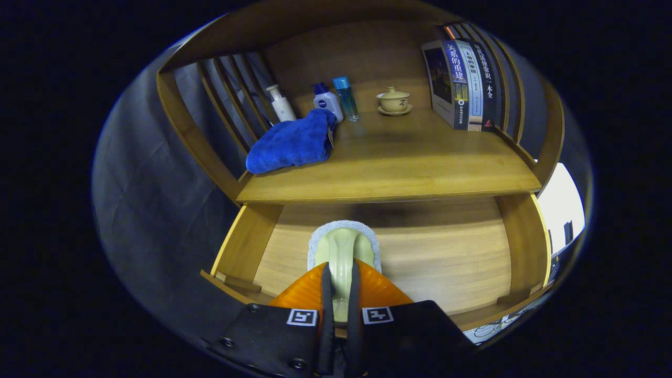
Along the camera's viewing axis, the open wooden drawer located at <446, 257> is 0.21 meters out.
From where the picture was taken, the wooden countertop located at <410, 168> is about 0.22 meters away.
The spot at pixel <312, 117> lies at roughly 0.33 meters from the camera.
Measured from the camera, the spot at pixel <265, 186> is 0.30 meters away.
